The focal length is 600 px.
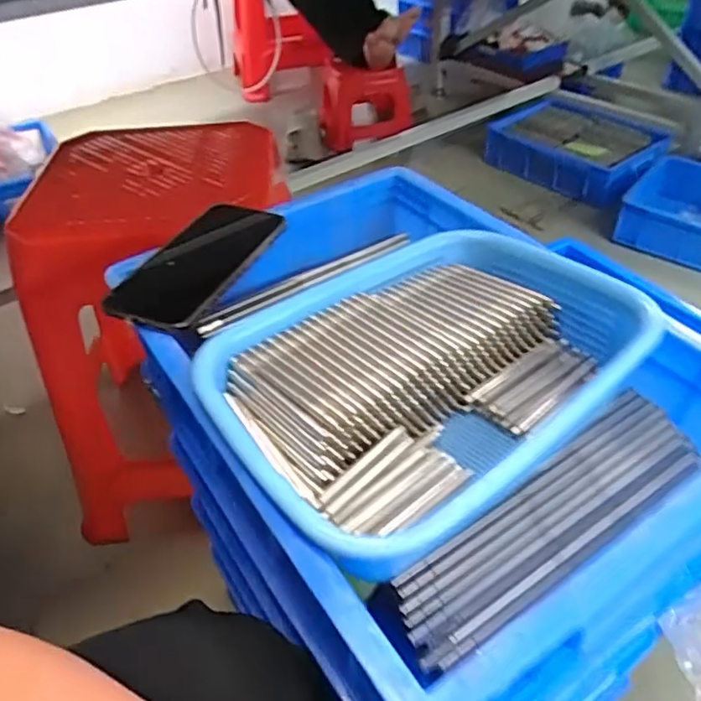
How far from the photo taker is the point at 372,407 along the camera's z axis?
15.25 inches

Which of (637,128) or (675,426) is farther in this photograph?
(637,128)

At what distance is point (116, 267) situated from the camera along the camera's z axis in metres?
0.475

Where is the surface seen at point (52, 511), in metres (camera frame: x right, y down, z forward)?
(-0.559, 0.301, 1.131)

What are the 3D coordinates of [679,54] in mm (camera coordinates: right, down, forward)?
(1184, -1063, 2169)

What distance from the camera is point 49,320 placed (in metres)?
0.652

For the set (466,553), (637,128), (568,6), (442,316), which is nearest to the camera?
(466,553)

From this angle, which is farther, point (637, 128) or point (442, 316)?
point (637, 128)

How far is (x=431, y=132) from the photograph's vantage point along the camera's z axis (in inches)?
67.14

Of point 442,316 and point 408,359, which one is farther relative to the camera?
point 442,316

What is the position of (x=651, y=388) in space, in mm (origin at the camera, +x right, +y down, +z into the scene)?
(219, 28, 439)

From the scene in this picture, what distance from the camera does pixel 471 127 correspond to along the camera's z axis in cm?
181.6

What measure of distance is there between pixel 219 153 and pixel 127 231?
9.59 inches

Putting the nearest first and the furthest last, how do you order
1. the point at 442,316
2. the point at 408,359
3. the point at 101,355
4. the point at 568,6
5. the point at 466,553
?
the point at 466,553
the point at 408,359
the point at 442,316
the point at 101,355
the point at 568,6

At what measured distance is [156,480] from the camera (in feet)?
2.556

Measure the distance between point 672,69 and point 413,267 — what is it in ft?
7.819

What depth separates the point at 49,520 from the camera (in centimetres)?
113.8

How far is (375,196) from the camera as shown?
1.933 ft

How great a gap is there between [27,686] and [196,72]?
2373mm

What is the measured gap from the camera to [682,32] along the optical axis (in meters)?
2.122

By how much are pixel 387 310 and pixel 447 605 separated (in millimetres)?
210

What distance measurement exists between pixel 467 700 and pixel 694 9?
8.303ft

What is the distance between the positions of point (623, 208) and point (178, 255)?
106.0 cm
